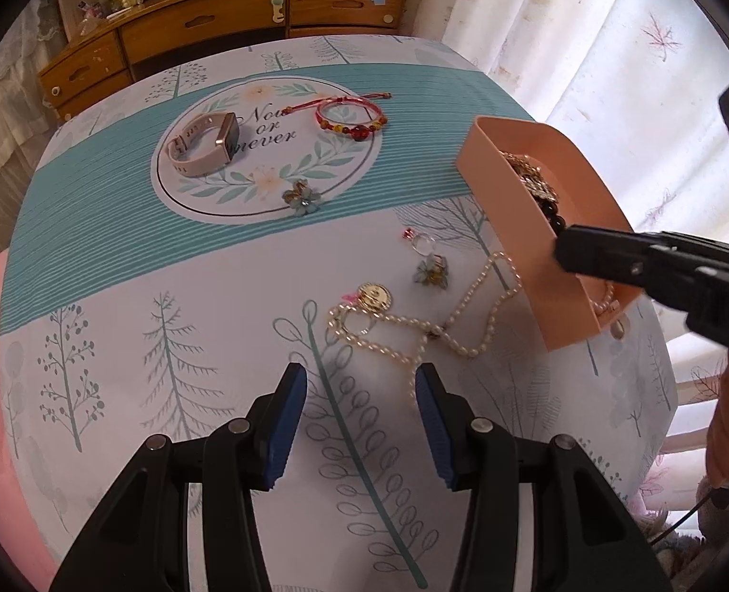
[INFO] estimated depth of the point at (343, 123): 20.6 cm
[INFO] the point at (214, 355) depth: 14.5 cm
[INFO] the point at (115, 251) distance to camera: 15.5 cm
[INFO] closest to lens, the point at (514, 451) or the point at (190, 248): The point at (514, 451)
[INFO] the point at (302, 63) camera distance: 26.5 cm
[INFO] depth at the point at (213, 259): 16.4 cm
